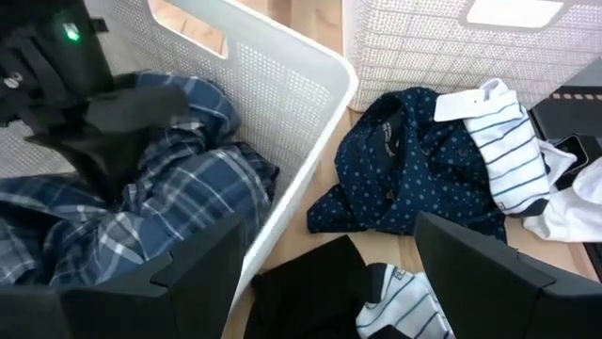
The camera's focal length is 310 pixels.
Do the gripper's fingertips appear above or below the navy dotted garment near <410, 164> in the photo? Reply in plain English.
The gripper's fingertips appear below the navy dotted garment near <410, 164> in the photo.
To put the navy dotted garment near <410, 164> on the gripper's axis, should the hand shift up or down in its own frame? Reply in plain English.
In gripper coordinates, pointing straight at the navy dotted garment near <410, 164> requires the gripper to move down.
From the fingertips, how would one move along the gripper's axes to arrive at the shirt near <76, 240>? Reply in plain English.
7.1 inches left, 2.7 inches down and 3.8 inches forward in the gripper frame.
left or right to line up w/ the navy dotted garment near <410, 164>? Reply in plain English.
Confirmed: right.
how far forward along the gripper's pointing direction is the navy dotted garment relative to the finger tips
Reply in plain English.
9.4 inches.
